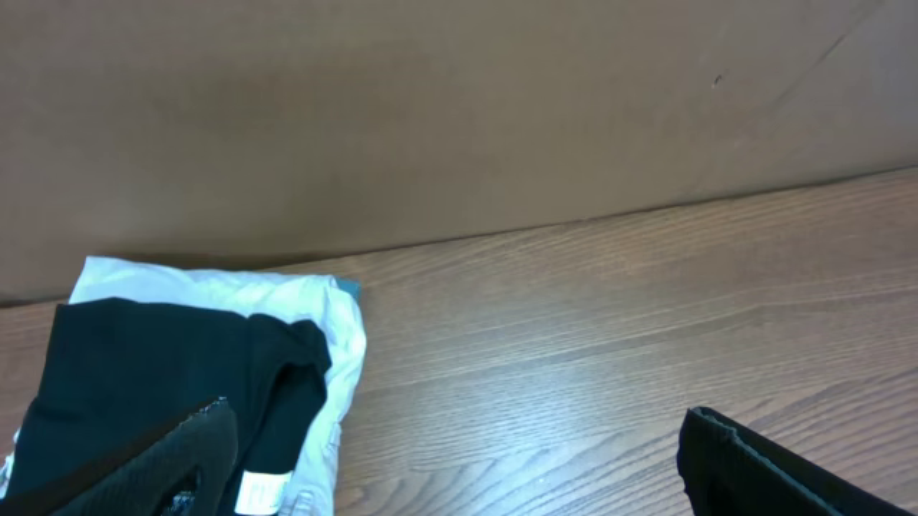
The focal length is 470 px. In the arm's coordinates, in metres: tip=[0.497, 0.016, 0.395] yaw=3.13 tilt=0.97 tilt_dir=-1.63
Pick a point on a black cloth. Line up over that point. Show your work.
Black cloth: pixel (145, 359)
Spot straight below the gripper: (430, 499)
Gap right in the picture ≈ -0.214 m
Gap up in the picture ≈ 0.084 m
Picture right, in the arm's axes = (cos(yaw), sin(yaw)) = (cos(3.13), sin(3.13)) = (-1.000, 0.012)
Picture up, in the arm's axes = (-sin(yaw), cos(yaw)) = (-0.012, -1.000)
Move = gap right × picture right + gap up × picture up = -0.214 × (-1.000, 0.012) + 0.084 × (-0.012, -1.000) = (0.213, -0.087) m
Goal = tip + move = (0.497, 0.016) + (0.213, -0.087) = (0.710, -0.071) m
Length of the move = √(0.213² + (-0.087)²) = 0.230 m
Lined up to begin with (within 0.02 m)? 0.230 ≥ 0.02, so no
